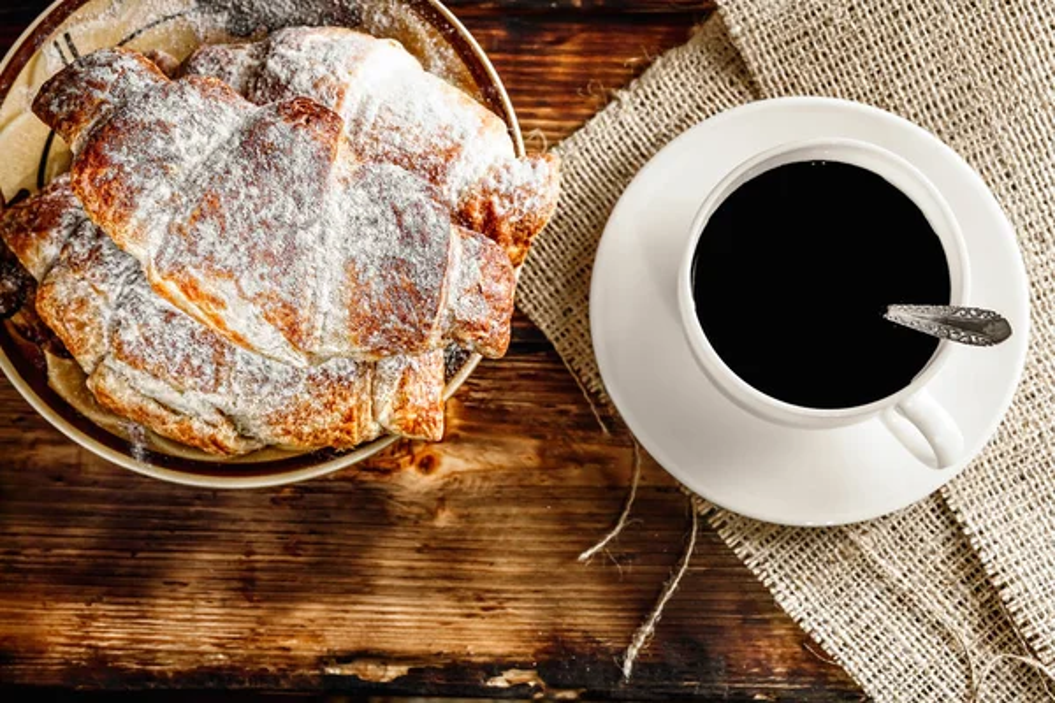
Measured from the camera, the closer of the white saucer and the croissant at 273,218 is the croissant.
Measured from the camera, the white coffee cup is 53.3 centimetres away.
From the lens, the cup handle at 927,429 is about 53.0 centimetres away.
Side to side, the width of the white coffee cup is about 9.0 centimetres.
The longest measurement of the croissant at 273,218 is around 16.2 centimetres.
